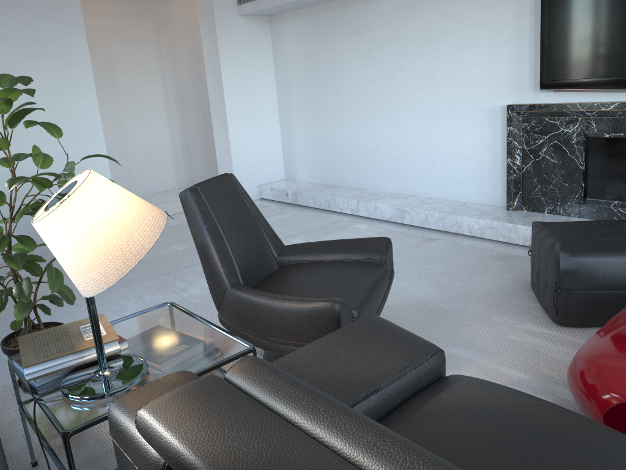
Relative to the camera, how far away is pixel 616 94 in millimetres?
3344

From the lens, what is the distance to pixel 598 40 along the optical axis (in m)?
3.25

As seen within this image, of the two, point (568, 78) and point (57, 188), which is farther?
point (57, 188)

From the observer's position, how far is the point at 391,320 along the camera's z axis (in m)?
2.71

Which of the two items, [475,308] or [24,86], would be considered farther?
[24,86]

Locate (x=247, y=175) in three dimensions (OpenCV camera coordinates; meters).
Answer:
(-0.70, -0.40, 5.75)

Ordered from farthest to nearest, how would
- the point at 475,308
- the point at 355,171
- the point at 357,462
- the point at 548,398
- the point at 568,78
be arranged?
the point at 355,171 → the point at 568,78 → the point at 475,308 → the point at 548,398 → the point at 357,462

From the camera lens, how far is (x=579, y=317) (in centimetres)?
246

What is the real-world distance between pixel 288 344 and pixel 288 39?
419cm

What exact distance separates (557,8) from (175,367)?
3142 mm

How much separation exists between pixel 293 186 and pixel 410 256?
7.30 feet

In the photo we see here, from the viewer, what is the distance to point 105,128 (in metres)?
6.29

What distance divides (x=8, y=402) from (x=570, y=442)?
216 centimetres

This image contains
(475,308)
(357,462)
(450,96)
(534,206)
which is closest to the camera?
(357,462)

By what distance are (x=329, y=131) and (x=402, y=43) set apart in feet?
4.03

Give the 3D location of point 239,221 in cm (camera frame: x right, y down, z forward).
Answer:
(-33, 4, 246)

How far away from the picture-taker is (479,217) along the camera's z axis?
3.87 metres

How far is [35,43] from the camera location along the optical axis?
4271 mm

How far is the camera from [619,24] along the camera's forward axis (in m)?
3.14

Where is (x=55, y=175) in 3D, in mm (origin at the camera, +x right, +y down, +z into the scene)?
(-1104, -162, 2322)

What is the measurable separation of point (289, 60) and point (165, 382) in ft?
15.5

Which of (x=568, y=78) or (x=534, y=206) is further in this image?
(x=534, y=206)

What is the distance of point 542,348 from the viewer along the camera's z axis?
233 cm
